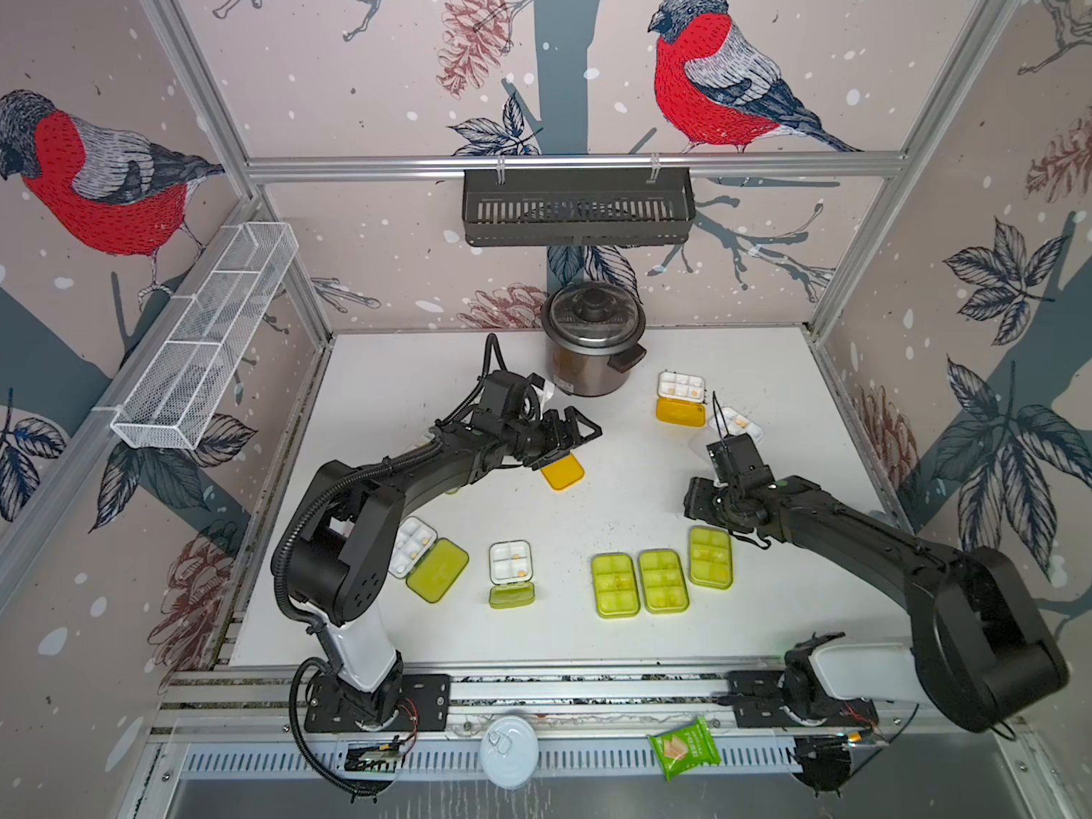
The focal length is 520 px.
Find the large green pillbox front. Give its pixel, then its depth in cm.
(663, 577), 85.8 cm
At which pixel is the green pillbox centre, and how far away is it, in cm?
(615, 582), 85.5 cm
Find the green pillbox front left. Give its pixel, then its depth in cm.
(431, 563), 88.4 cm
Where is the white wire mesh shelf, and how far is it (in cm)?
(173, 404), 71.4 cm
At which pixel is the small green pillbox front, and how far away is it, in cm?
(511, 563), 87.6 cm
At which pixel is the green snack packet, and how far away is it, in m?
(680, 751), 0.695 m
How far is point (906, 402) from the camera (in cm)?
101.2
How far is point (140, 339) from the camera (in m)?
0.722
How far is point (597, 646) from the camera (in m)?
0.814
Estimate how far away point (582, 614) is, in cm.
83.7
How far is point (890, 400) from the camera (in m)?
1.012
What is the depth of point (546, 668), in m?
0.799
